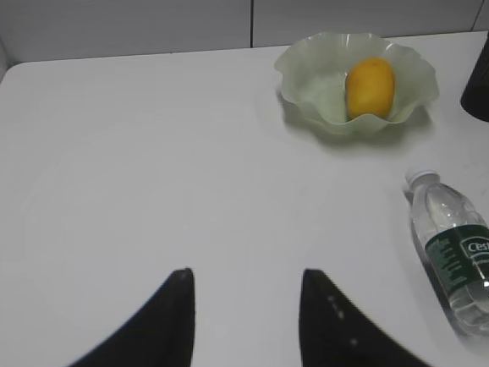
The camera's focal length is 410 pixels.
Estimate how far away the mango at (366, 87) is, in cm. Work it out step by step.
Real span ≈ 6.1 cm
Edge pixels: (345, 88), (394, 87)
Span in the image = √((394 - 345)² + (88 - 87)²) = 49 px
Distance from the camera = focal length × real span / span in the image = 410 × 6.1 / 49 = 51.0 cm
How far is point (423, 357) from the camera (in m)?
0.343
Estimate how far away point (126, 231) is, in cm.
43.4
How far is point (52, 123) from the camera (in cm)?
56.1
